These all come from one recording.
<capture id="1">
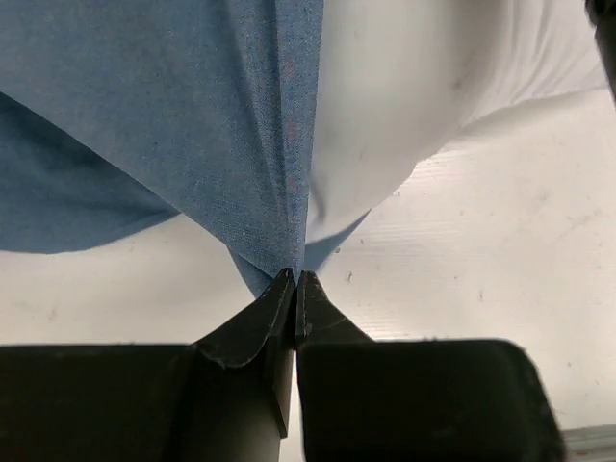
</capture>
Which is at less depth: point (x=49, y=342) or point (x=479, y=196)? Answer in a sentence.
Point (x=49, y=342) is nearer.
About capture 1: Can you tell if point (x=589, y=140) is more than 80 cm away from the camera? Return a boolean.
False
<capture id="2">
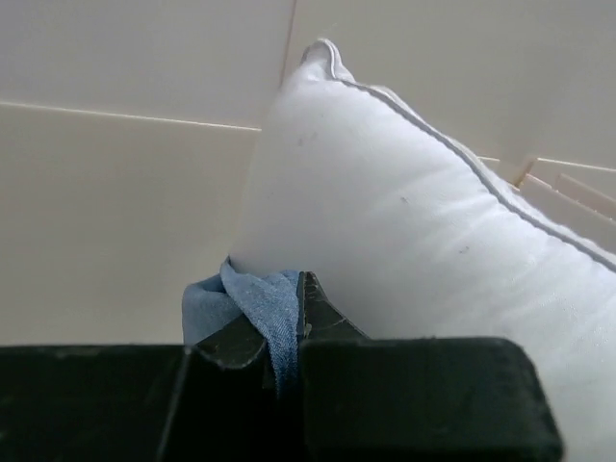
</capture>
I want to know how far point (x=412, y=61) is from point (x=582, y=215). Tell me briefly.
Close to 43.5 cm.
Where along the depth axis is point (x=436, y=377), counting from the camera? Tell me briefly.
About 3.2 cm.
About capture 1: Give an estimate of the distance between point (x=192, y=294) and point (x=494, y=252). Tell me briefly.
Best guess: 29.7 cm.
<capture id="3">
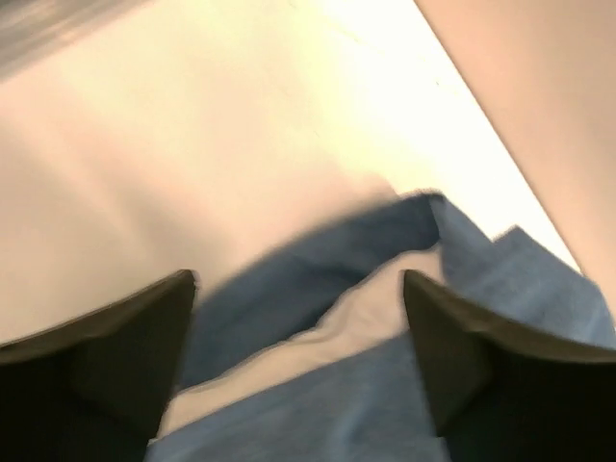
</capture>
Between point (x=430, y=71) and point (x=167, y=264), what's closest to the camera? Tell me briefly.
point (x=167, y=264)
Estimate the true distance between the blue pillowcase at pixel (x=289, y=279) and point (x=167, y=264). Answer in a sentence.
They're about 9.8 cm apart.
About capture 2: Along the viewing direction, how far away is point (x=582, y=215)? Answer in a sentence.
It's 70.9 cm away.
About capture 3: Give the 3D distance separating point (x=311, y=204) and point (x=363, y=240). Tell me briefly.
roughly 5.6 cm
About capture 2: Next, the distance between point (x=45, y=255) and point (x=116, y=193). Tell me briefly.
Best guess: 15.0 cm.
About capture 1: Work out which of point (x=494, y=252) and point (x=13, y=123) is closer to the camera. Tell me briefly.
Point (x=13, y=123), I think.
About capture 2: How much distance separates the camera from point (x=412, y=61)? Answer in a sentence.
That's 66.4 cm.
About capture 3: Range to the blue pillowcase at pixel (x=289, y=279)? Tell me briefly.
31.8 cm or so.
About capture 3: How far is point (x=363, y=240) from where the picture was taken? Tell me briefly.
Approximately 33.9 cm.
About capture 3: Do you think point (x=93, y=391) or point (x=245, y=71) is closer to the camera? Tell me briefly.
Should be point (x=93, y=391).
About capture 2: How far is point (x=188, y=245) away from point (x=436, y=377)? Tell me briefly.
roughly 67.2 cm
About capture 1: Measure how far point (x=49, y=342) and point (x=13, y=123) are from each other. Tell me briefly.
About 17.7 cm apart.
